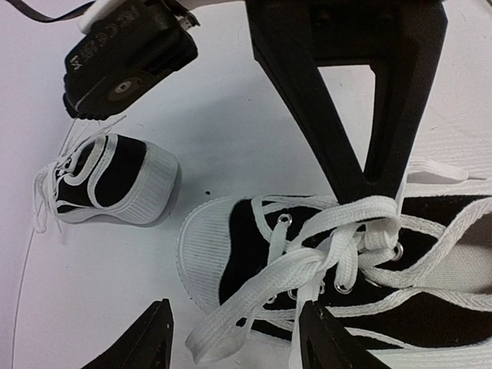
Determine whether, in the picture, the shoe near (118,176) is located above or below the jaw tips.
above

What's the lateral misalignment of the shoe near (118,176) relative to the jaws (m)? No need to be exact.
left 0.10 m

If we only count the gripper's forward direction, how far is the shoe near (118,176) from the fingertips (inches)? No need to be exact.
4 in

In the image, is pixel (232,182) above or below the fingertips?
above

